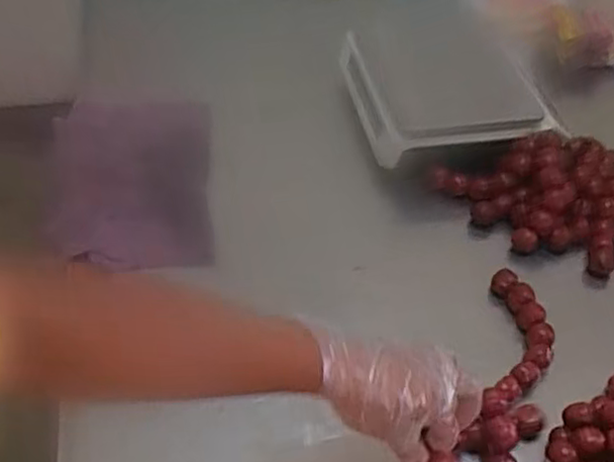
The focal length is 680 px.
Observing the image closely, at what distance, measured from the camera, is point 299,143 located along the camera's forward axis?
3.831ft

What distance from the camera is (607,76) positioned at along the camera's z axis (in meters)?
1.33

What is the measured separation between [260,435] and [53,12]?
0.92 metres

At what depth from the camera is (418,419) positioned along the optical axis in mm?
574

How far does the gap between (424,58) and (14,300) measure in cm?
109.8

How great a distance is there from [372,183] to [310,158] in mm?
119

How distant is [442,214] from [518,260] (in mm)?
139

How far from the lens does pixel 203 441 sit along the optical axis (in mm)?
697

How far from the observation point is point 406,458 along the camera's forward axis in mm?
602

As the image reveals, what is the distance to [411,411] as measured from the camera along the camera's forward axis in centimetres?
56.7

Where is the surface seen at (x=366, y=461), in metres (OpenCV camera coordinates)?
(0.066, 0.257, 0.722)

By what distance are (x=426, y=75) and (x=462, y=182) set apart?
400mm

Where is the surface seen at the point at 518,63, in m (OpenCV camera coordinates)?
(0.409, -0.314, 1.340)

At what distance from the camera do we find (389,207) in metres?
1.09

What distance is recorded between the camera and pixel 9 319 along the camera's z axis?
42.9 cm

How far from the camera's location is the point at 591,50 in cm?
131.5

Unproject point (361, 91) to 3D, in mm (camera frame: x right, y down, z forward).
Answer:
(91, -220, 1144)
